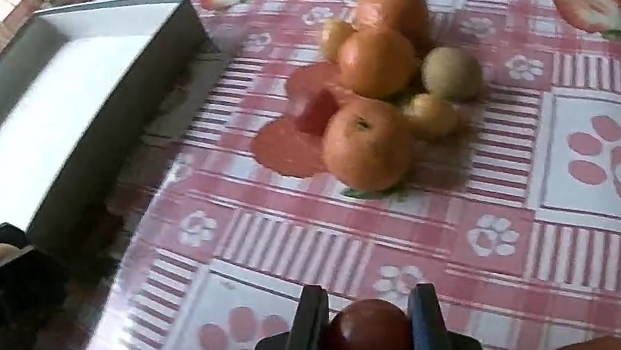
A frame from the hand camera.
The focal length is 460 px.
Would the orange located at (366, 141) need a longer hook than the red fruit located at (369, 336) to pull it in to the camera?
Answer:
Yes.
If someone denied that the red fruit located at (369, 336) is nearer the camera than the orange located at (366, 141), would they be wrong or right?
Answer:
Wrong.
